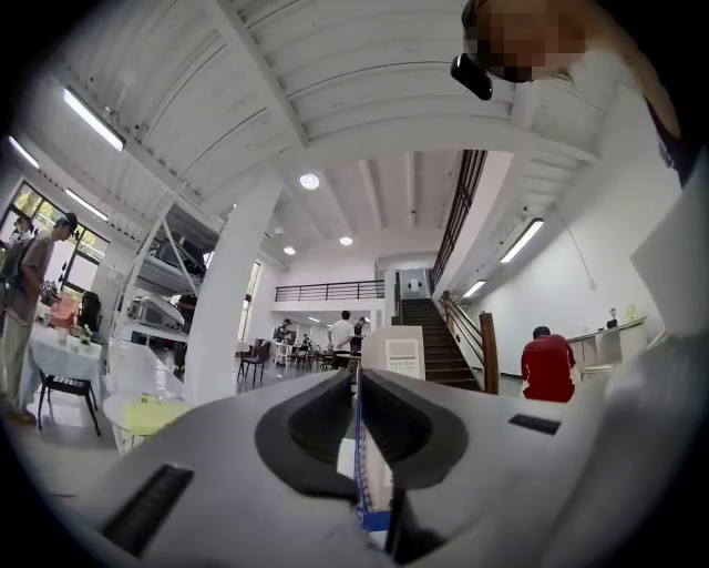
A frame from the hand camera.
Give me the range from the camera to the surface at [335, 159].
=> The z-distance from the camera to the surface at [335, 159] is 1.31 meters.
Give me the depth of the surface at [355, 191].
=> The depth of the surface at [355, 191] is 5.73 meters.
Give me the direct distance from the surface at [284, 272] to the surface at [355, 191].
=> The distance separating the surface at [284, 272] and the surface at [355, 191] is roughly 5.09 meters.
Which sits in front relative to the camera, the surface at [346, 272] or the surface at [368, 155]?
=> Looking at the surface at [346, 272] and the surface at [368, 155], what sits nearer the lens is the surface at [368, 155].
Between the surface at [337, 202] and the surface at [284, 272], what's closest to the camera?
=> The nearer to the camera, of the surface at [337, 202] and the surface at [284, 272], is the surface at [337, 202].
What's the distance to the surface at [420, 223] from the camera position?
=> Seen from the camera, the surface at [420, 223] lies at a depth of 7.10 meters.
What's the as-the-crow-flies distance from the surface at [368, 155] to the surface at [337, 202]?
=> In the real scene, the surface at [368, 155] and the surface at [337, 202] are separated by 5.09 meters, point to point.
